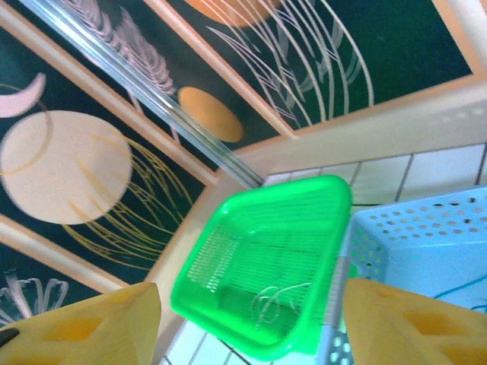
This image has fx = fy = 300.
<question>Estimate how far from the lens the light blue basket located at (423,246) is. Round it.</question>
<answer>37 cm</answer>
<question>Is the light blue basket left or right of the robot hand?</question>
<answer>Right</answer>
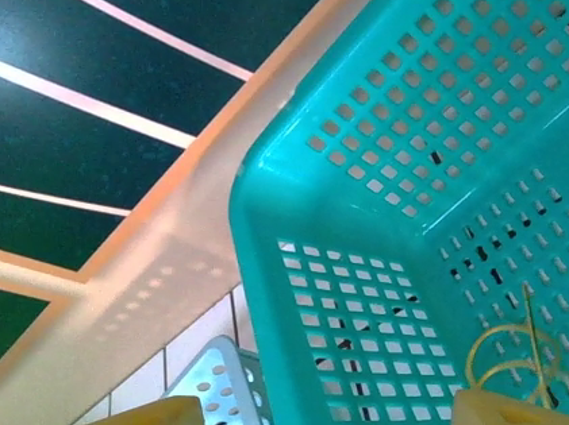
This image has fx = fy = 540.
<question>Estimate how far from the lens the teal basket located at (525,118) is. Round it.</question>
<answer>26 cm</answer>
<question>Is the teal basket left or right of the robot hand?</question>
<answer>Right</answer>
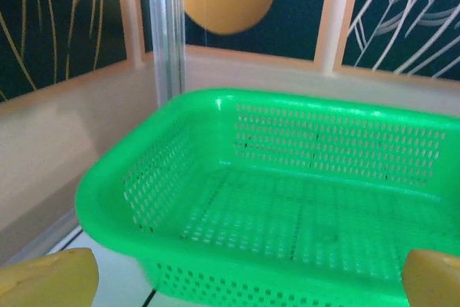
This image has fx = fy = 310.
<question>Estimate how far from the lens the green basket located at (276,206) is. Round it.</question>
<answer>34 cm</answer>
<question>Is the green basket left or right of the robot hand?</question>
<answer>Right</answer>
